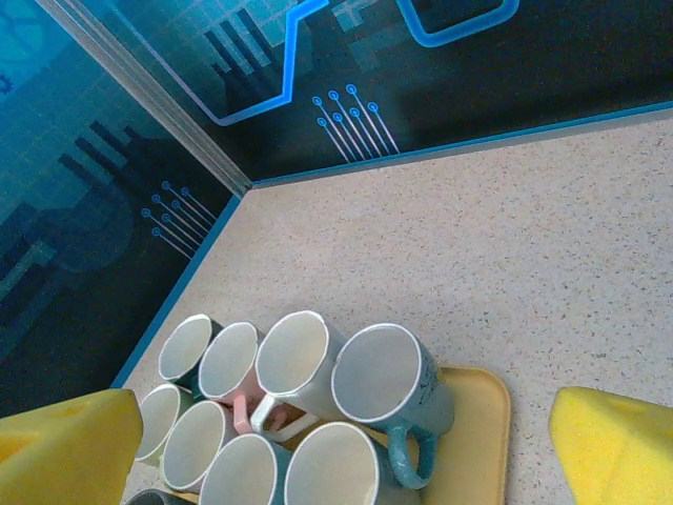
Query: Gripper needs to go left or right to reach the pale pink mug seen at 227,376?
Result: left
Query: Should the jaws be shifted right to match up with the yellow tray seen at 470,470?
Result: yes
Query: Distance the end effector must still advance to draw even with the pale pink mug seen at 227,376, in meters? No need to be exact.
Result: 0.26 meters
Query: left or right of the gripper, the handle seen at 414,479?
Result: right
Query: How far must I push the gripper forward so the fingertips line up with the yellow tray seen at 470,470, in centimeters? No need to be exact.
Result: 16 centimeters
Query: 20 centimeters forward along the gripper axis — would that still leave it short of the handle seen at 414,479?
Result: no
